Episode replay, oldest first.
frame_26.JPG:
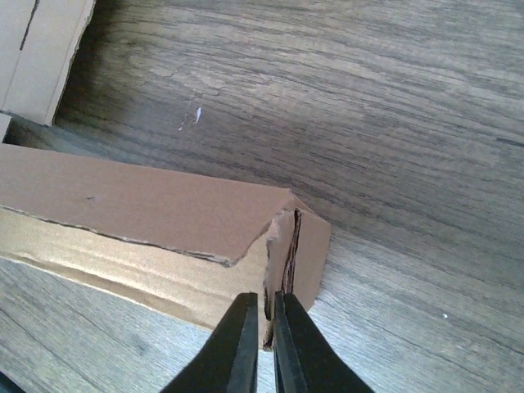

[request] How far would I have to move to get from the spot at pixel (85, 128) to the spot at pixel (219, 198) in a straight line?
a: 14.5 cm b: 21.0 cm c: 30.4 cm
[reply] b: 21.0 cm
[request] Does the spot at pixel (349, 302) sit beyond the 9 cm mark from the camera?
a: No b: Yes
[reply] b: Yes
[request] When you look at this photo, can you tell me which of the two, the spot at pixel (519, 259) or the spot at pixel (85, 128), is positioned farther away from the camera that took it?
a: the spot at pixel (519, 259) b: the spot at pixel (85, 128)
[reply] b: the spot at pixel (85, 128)
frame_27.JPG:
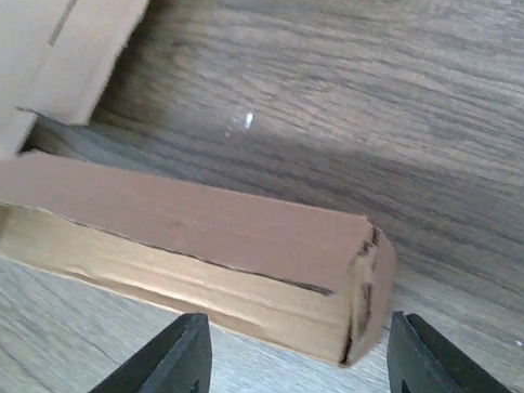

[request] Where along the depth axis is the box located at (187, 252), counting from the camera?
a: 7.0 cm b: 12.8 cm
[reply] b: 12.8 cm
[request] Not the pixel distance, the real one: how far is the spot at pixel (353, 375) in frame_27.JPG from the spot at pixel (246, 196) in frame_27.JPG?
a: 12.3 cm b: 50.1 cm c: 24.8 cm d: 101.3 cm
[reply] a: 12.3 cm
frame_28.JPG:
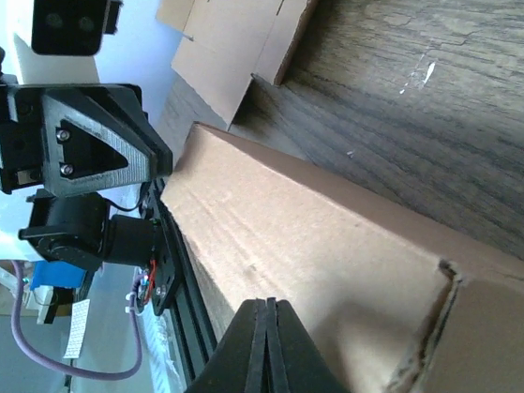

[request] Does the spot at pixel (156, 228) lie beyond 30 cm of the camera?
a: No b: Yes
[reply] b: Yes
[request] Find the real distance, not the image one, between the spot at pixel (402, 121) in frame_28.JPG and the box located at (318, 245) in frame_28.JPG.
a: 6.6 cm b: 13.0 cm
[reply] b: 13.0 cm
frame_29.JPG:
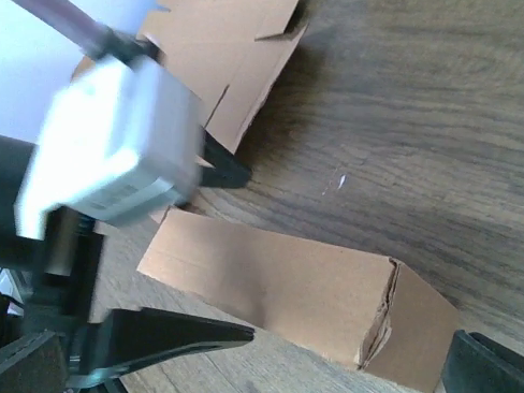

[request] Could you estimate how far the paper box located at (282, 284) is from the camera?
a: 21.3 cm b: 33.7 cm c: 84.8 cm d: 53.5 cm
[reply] a: 21.3 cm
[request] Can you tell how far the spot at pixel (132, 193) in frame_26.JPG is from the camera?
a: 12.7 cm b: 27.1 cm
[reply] a: 12.7 cm
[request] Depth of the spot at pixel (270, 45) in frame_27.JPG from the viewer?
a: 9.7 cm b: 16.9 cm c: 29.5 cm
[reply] c: 29.5 cm
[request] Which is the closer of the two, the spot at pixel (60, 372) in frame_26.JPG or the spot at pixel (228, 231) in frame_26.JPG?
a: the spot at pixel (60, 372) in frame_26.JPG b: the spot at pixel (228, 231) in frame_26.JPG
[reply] b: the spot at pixel (228, 231) in frame_26.JPG
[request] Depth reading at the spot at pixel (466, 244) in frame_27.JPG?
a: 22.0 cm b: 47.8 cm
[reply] a: 22.0 cm
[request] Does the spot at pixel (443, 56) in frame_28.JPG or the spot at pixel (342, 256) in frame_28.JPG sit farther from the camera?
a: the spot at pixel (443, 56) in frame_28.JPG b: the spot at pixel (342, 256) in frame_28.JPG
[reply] a: the spot at pixel (443, 56) in frame_28.JPG
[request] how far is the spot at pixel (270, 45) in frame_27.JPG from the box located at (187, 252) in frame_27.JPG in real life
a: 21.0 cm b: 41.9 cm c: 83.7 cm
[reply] a: 21.0 cm
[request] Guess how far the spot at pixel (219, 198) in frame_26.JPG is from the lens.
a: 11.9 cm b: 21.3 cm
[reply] a: 11.9 cm
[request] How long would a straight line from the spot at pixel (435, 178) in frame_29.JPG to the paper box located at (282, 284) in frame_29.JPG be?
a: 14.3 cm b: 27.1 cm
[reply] a: 14.3 cm
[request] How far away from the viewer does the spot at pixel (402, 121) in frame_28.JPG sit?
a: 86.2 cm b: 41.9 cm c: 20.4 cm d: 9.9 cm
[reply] c: 20.4 cm
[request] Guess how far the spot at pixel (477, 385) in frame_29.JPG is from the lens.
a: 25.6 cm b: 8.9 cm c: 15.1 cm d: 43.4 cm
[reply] b: 8.9 cm
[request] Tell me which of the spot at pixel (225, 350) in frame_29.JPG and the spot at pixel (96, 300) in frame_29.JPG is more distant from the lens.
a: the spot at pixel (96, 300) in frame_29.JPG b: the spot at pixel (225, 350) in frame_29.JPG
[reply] a: the spot at pixel (96, 300) in frame_29.JPG
